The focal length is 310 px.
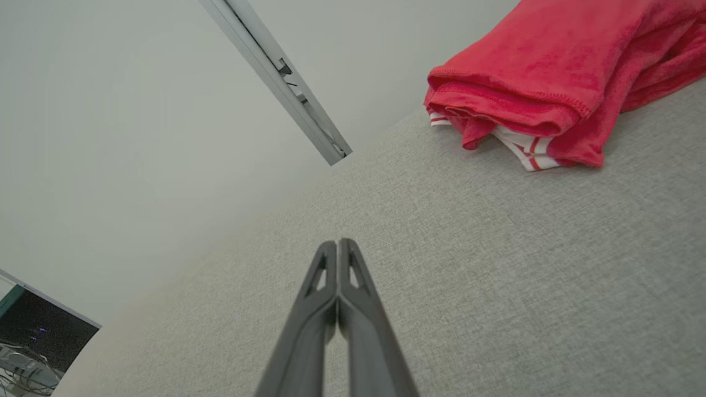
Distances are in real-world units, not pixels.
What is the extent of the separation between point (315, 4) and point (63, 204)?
708 mm

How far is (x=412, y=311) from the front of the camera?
7.54 inches

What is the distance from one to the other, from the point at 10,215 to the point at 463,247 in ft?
3.23

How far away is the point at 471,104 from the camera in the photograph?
0.735 feet

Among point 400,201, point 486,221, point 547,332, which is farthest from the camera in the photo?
point 400,201

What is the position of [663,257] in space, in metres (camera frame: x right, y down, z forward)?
(0.138, 0.026, 0.139)

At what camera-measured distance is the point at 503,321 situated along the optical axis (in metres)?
0.16

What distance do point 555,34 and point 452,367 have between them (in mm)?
230

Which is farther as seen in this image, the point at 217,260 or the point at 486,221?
the point at 217,260

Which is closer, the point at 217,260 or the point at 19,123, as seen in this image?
the point at 217,260

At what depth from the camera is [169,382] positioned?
0.940 ft

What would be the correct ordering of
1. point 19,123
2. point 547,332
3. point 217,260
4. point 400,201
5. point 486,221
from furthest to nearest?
point 19,123, point 217,260, point 400,201, point 486,221, point 547,332

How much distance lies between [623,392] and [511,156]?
16.0 centimetres

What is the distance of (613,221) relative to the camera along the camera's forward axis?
163 millimetres

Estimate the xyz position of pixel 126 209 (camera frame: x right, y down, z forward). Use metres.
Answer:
(-0.529, 0.026, 0.673)

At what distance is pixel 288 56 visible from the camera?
0.54 meters

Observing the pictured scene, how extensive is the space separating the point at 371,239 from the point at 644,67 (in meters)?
0.21

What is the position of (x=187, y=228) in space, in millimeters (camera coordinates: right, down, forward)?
(-404, 75, 721)

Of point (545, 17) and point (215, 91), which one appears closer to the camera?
point (545, 17)

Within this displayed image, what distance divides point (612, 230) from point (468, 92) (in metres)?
0.13

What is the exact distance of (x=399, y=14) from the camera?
0.53 meters

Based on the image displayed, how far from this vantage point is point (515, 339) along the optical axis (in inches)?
5.99

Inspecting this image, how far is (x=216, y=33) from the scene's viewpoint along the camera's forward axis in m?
0.51
